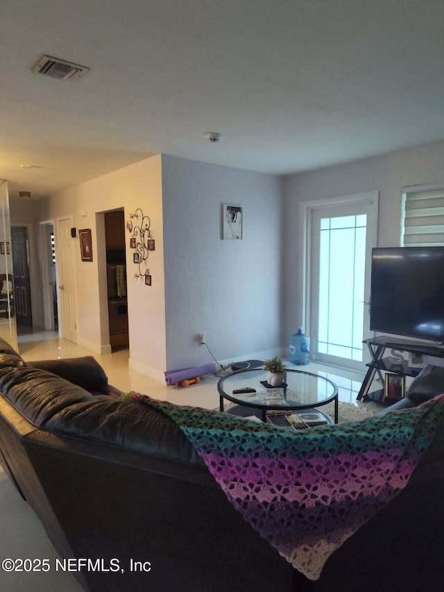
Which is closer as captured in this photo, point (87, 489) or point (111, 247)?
point (87, 489)

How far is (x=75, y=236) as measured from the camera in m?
5.89

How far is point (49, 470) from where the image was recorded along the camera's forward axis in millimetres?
1276

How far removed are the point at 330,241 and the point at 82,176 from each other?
130 inches

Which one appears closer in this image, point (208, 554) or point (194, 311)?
point (208, 554)

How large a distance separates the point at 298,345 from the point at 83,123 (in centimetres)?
347

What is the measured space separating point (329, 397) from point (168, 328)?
206 centimetres

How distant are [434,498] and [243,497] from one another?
56 cm

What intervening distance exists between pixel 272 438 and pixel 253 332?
13.3 ft

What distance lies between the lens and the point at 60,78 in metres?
2.23

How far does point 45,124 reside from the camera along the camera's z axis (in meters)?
3.03

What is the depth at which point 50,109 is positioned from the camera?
8.89 feet

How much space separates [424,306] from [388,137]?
1.54m

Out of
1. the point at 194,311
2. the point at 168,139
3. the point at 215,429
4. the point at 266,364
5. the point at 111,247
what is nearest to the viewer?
the point at 215,429

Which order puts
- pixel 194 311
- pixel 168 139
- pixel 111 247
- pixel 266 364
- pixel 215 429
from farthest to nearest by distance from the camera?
pixel 111 247 > pixel 194 311 > pixel 168 139 > pixel 266 364 > pixel 215 429

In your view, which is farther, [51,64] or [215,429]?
[51,64]

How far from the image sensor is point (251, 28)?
1.77 m

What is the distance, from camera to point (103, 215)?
5367mm

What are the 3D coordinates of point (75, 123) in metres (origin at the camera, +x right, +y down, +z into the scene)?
(-1.13, -1.33, 3.01)

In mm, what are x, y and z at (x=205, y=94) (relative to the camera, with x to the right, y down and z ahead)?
(-108, -1287, 2482)

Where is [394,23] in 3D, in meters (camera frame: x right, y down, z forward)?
(0.77, -1.22, 1.75)

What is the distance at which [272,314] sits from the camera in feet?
17.5

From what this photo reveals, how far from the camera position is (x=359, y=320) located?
461 cm
